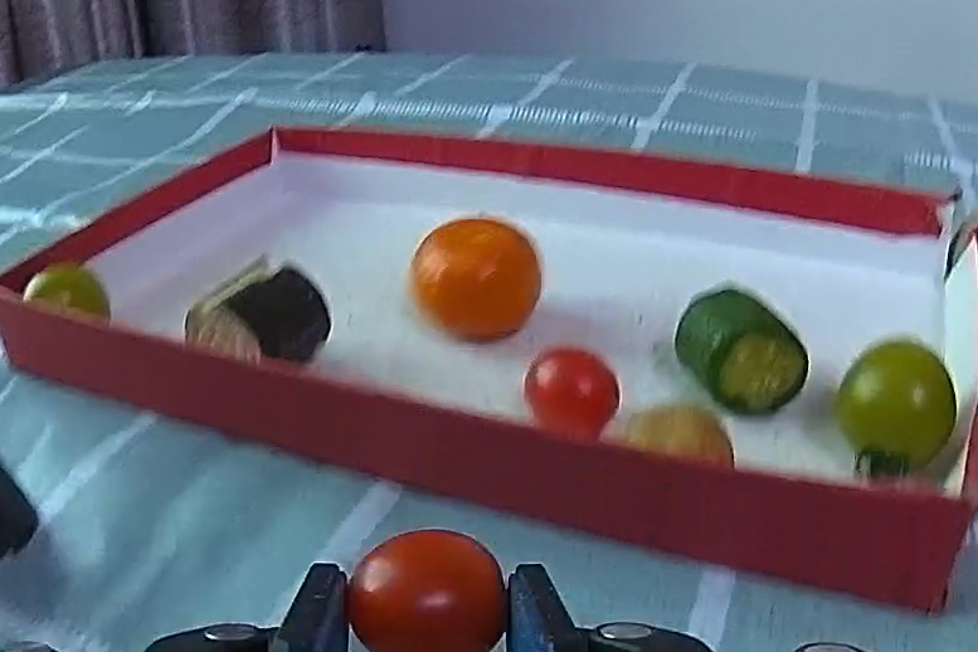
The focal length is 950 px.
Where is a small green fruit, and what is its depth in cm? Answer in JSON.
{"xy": [68, 290], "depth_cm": 31.3}
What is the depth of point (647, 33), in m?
1.184
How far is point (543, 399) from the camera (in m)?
0.258
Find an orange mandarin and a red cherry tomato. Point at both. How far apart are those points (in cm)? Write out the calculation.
Orange mandarin: pixel (477, 277), depth ≈ 30.2 cm
Red cherry tomato: pixel (427, 617), depth ≈ 11.8 cm
Gap in the image plane ≈ 6.2 cm
Depth gap = 30.2 - 11.8 = 18.4 cm
Total distance = √(gap in the image plane² + depth gap²) = √(6.2² + 18.4²) = 19.4 cm
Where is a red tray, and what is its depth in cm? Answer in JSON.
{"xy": [487, 463], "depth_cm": 23.0}
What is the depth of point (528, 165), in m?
0.394
